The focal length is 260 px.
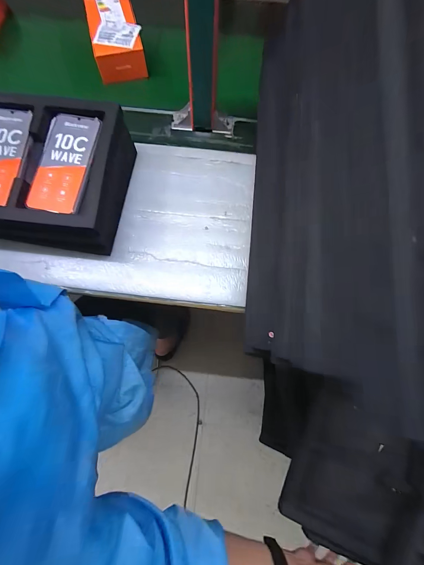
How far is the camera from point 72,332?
0.384 m

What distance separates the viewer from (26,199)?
391 mm

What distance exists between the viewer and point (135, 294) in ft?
1.485

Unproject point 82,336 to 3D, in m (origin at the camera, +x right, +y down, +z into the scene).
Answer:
(-0.205, 0.087, 0.408)

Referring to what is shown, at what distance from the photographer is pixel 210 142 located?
52.9cm

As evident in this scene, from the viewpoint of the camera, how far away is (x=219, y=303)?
17.91 inches

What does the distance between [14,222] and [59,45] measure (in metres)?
0.894

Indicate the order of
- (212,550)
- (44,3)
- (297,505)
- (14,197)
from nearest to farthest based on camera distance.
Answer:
(212,550)
(14,197)
(297,505)
(44,3)

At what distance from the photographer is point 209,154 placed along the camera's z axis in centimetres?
52.1

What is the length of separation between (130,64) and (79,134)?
0.258 meters

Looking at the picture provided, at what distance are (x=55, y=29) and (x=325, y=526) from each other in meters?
1.476

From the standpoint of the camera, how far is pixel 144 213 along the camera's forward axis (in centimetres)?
49.1

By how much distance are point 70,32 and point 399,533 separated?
1.505 metres

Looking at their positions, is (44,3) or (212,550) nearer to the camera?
(212,550)

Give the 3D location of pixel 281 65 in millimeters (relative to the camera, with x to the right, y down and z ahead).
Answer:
(103, -319, 392)

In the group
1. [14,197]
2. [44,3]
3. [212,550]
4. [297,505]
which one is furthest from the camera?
[44,3]

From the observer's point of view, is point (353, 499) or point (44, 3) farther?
point (44, 3)

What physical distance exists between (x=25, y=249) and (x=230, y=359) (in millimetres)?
837

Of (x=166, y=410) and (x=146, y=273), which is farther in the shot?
(x=166, y=410)

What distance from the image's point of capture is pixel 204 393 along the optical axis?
1.081m

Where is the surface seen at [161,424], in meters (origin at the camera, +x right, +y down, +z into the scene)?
(-0.194, 0.548, 0.990)

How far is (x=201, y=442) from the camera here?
3.308 feet
